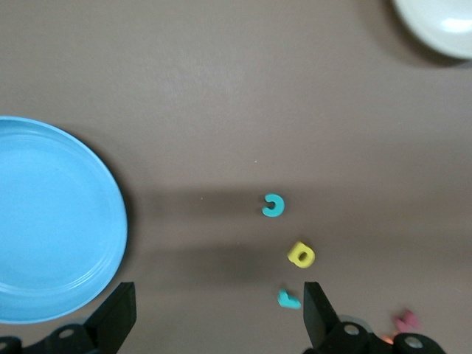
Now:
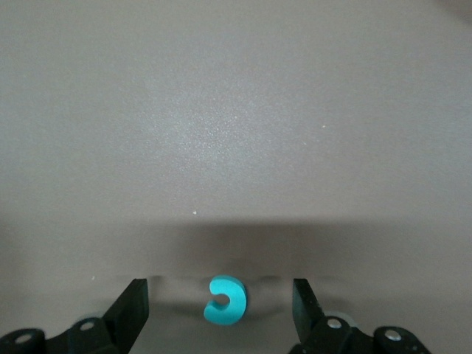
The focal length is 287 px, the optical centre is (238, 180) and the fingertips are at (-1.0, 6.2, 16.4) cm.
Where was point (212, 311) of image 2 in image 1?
[266, 210]
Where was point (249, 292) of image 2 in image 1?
[286, 201]
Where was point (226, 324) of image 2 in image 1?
[274, 216]
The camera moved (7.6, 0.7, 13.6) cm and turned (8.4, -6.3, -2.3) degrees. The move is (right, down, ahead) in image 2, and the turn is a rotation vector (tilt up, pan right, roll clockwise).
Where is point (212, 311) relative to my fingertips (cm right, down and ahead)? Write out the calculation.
In image 1: (266, 210)
Lens distortion: small
With the camera's turn undone = (266, 210) rotated by (-8.4, 6.3, 2.3) degrees = (297, 256)
Disparity in x = 297 − 212 = 85 px
Pixels from centre = 297 − 238 = 59 px
Depth = (focal length × move right − pixels from centre × move ahead) / disparity = (287 × 7.6 − 59 × 13.6) / 85 = (2181.2 − 802.4) / 85 = 1378.8 / 85 = 16.2 cm
Right of the camera = (x − centre x) × depth / focal length = (212 − 238) × 16.2 / 287 = -1.5 cm
Down from the camera = (y − centre y) × depth / focal length = (311 − 180) × 16.2 / 287 = 7.4 cm
From the fingertips = (right, down, depth) − fingertips = (-1.5, 7.4, 16.2) − (-1.0, 6.2, 16.4) = (-0.5, 1.2, -0.2) cm
Between the fingers? maybe
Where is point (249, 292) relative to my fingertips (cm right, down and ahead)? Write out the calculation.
In image 1: (286, 201)
Lens distortion: small
With the camera's turn undone = (286, 201) rotated by (-8.4, 6.3, 2.3) degrees = (319, 248)
Disparity in x = 319 − 249 = 70 px
Pixels from centre = 319 − 238 = 81 px
Depth = (focal length × move right − pixels from centre × move ahead) / disparity = (287 × 7.6 − 81 × 13.6) / 70 = (2181.2 − 1101.6) / 70 = 1079.6 / 70 = 15.4 cm
Right of the camera = (x − centre x) × depth / focal length = (249 − 238) × 15.4 / 287 = 0.6 cm
Down from the camera = (y − centre y) × depth / focal length = (292 − 180) × 15.4 / 287 = 6.0 cm
From the fingertips = (right, down, depth) − fingertips = (0.6, 6.0, 15.4) − (-1.0, 6.2, 16.4) = (1.6, -0.2, -1.0) cm
Between the fingers? yes
